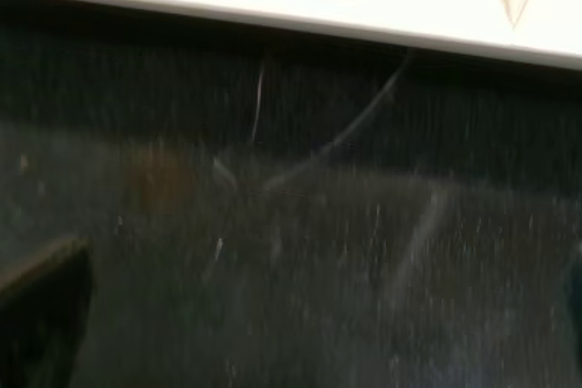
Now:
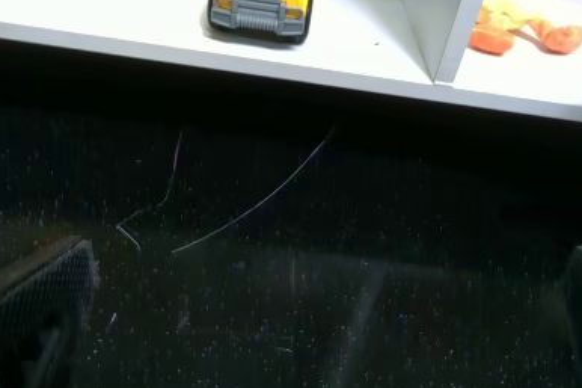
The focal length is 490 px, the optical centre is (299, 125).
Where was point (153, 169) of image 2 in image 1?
[239, 105]
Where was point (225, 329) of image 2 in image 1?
[311, 257]
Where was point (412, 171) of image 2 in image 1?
[484, 103]
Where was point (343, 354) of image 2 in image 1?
[411, 280]
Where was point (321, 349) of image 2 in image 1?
[393, 276]
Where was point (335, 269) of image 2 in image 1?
[406, 203]
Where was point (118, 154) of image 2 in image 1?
[207, 90]
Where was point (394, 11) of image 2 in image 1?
out of view
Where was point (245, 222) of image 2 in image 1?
[324, 157]
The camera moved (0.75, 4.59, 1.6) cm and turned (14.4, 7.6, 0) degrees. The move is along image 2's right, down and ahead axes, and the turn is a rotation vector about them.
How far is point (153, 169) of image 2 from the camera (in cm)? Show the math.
Same point in image 1: (239, 105)
Lens distortion: small
Without the rotation = (239, 105) rotated by (-14.4, -7.6, 0) degrees = (169, 231)
Parallax in y = 231 - 169 = 62 px
Pixels from centre = 231 - 125 = 106 px
Depth = (focal length * move down - pixels from centre * move ahead) / parallax = (490 * 4.59 - 106 * 1.6) / 62 = (2249.1 - 169.6) / 62 = 2079.5 / 62 = 33.5 cm
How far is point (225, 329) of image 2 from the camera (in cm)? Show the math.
Same point in image 1: (311, 257)
Lens distortion: small
Without the rotation = (311, 257) rotated by (-14.4, -7.6, 0) degrees = (243, 403)
Parallax in y = 403 - 329 = 74 px
Pixels from centre = 403 - 125 = 278 px
Depth = (focal length * move down - pixels from centre * move ahead) / parallax = (490 * 4.59 - 278 * 1.6) / 74 = (2249.1 - 444.8) / 74 = 1804.3 / 74 = 24.4 cm
